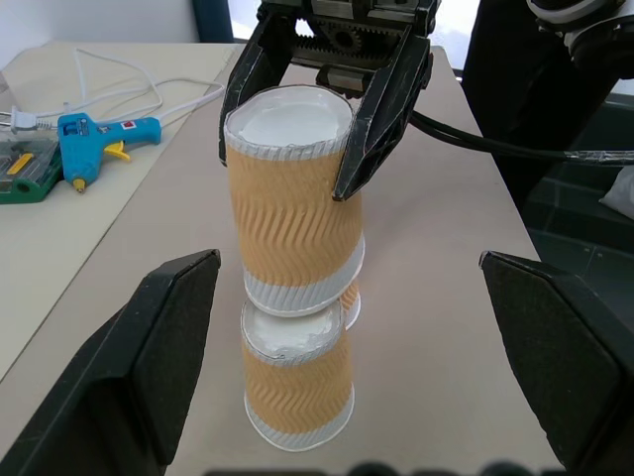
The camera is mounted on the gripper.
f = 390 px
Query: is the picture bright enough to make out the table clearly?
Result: yes, it's well lit
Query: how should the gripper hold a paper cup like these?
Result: gently, so it doesn't get crushed
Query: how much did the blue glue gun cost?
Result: i can't tell its price from a photo.
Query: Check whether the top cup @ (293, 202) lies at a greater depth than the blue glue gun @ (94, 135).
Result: No
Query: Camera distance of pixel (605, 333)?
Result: 6.2 centimeters
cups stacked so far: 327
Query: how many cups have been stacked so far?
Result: 327 cups
